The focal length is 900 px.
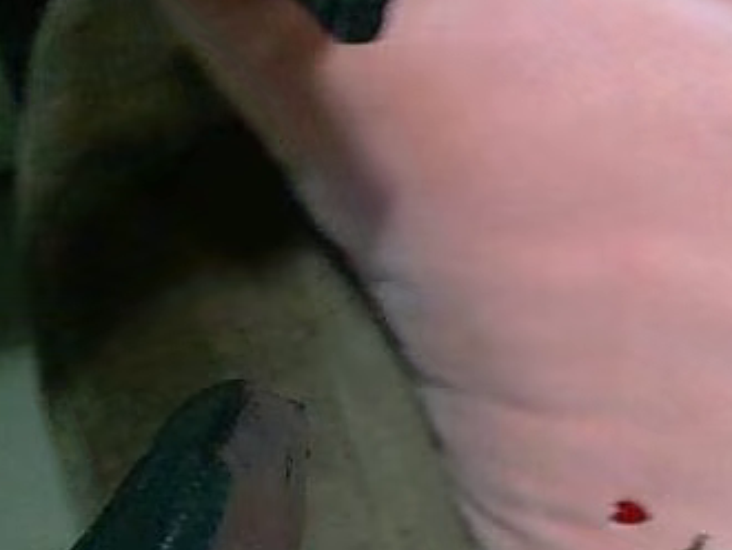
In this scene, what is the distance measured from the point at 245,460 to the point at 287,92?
216mm

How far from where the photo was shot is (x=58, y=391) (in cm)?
31.1

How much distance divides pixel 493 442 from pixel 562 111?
0.343ft

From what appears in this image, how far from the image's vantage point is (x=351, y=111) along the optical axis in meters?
0.272

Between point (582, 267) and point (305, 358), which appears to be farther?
point (305, 358)

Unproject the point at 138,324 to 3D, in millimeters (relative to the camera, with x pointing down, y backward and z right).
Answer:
(17, -314, -75)

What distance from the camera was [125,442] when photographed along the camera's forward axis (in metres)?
0.302

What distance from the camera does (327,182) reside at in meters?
0.293

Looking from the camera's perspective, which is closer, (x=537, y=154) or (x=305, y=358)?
(x=537, y=154)

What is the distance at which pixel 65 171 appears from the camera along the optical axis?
1.091 ft

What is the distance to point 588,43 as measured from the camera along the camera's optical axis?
0.844ft

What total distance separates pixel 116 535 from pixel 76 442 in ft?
0.816

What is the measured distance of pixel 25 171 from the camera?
340 millimetres

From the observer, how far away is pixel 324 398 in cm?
31.3

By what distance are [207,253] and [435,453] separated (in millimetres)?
105

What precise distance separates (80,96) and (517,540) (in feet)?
0.712

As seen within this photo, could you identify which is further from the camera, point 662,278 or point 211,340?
point 211,340

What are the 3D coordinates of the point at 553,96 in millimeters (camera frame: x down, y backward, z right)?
(-50, -255, 53)

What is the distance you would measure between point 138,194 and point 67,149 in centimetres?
3.0

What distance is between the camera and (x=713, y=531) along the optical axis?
0.828ft

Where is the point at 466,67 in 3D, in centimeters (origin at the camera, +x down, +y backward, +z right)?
(-5.8, -25.7, 2.9)
